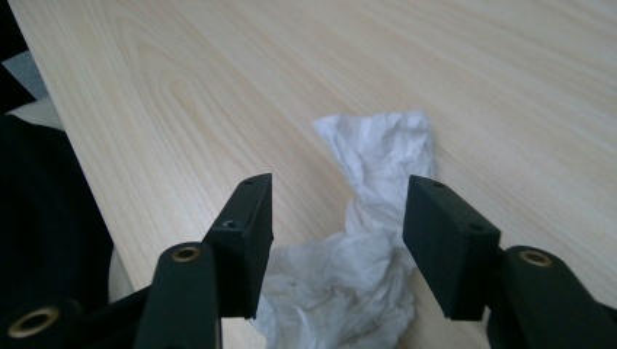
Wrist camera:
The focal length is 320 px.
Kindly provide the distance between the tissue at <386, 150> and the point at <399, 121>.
~13 millimeters
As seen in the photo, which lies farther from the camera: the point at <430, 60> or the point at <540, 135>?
The point at <430, 60>
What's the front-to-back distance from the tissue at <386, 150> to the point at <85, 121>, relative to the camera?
~64 millimeters
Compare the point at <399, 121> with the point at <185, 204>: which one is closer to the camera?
The point at <399, 121>
